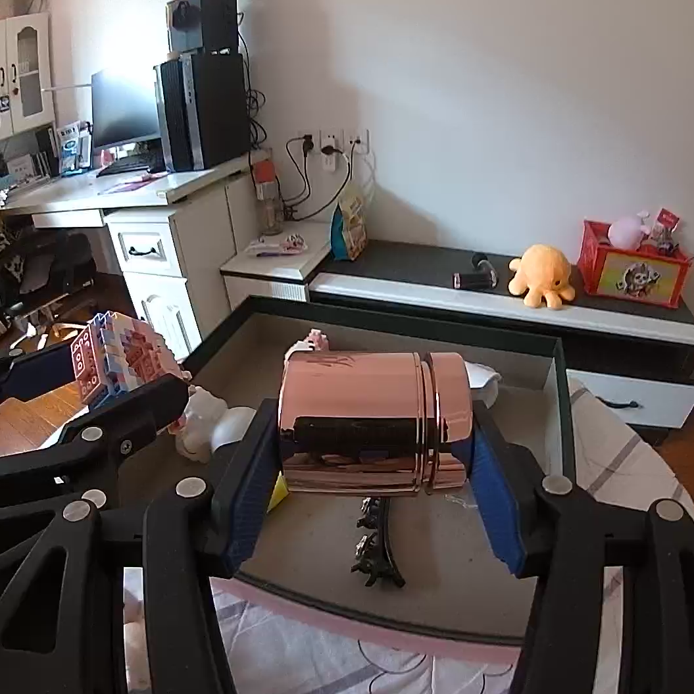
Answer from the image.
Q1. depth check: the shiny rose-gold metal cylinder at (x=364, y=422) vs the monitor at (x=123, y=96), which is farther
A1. the monitor

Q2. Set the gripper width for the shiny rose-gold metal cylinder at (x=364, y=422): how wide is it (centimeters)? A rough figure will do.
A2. 5 centimeters

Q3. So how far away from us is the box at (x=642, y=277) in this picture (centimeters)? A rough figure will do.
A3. 100 centimeters

